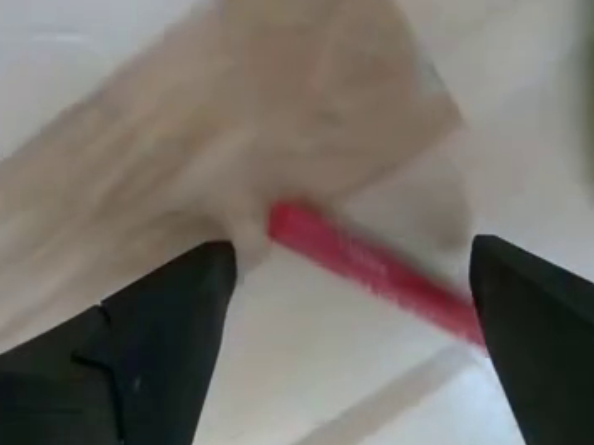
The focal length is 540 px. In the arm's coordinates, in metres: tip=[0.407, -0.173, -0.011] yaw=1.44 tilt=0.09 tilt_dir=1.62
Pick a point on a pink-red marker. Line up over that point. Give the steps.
Pink-red marker: pixel (365, 263)
Spot straight below the gripper: (351, 263)
Gap right in the image ≈ 0.002 m
Gap up in the image ≈ 0.002 m
Image right, in the arm's axes = (cos(yaw), sin(yaw)) = (cos(1.44), sin(1.44)) = (0.130, 0.991)
Image up, in the arm's axes = (-sin(yaw), cos(yaw)) = (-0.991, 0.130)
Move = gap right · image right + gap up · image up = 0.002 · (0.130, 0.991) + 0.002 · (-0.991, 0.130) = (-0.002, 0.002) m
Target = tip + move = (0.407, -0.173) + (-0.002, 0.002) = (0.405, -0.171) m
Distance to move = √((-0.002)² + 0.002²) = 0.003 m
Lined up before the move (within 0.02 m)? 0.003 < 0.02, so yes
